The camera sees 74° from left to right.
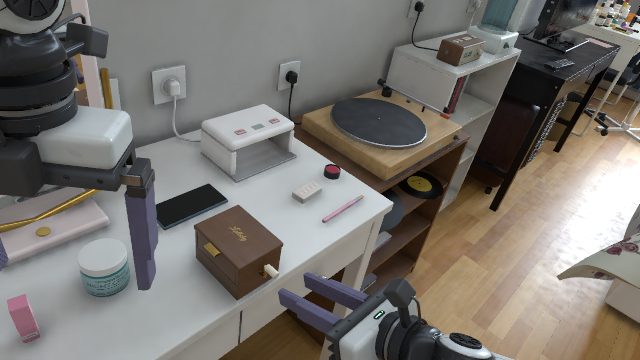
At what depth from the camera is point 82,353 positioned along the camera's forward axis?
0.583 meters

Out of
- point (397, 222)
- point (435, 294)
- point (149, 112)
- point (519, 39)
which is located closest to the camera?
point (149, 112)

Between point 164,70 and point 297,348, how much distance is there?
40.33 inches

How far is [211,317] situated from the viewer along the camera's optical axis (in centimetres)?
66.0

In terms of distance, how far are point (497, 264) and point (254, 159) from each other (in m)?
1.461

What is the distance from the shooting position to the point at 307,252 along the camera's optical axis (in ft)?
2.640

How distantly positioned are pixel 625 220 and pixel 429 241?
52.27 inches

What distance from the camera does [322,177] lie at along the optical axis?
39.79 inches

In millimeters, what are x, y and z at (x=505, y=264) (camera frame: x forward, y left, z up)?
(1997, -878, -400)

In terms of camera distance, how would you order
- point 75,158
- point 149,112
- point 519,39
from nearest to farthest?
point 75,158
point 149,112
point 519,39

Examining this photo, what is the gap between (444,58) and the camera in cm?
152.9

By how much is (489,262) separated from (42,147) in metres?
2.006

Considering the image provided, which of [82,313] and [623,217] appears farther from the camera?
[623,217]

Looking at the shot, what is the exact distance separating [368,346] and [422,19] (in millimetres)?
1488

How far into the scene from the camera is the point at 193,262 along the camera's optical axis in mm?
742

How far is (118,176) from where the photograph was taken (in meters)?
0.323

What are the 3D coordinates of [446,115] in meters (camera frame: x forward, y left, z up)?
(1.339, -0.402, 0.205)

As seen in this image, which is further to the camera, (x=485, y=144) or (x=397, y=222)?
(x=485, y=144)

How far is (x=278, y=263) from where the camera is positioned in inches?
28.71

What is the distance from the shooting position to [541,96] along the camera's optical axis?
6.467 ft

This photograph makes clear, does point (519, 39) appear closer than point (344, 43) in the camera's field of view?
No

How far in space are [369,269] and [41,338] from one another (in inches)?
39.54

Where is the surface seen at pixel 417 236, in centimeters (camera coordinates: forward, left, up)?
(175.5, -40.6, -23.5)
